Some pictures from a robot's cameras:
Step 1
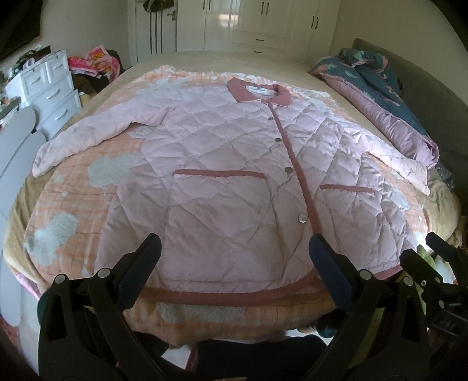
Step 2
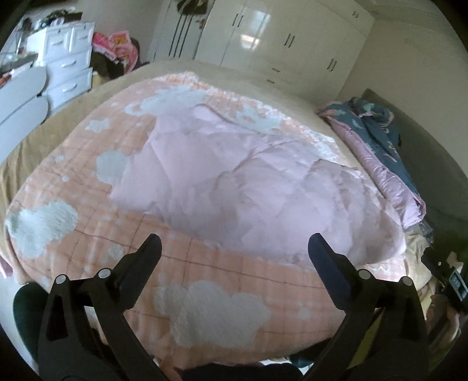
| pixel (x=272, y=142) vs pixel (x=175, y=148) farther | Pixel (x=272, y=142). |
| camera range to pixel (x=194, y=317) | 17.1 cm. |
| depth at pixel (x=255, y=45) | 201.2 cm. |
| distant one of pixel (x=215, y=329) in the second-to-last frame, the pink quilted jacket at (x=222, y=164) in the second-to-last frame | The pink quilted jacket at (x=222, y=164) in the second-to-last frame. |
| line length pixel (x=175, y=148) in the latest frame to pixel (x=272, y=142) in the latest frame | 19.3 cm. |
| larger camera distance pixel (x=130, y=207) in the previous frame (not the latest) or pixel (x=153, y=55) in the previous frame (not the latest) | Pixel (x=153, y=55) in the previous frame (not the latest). |
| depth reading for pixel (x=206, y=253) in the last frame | 23.8 cm. |
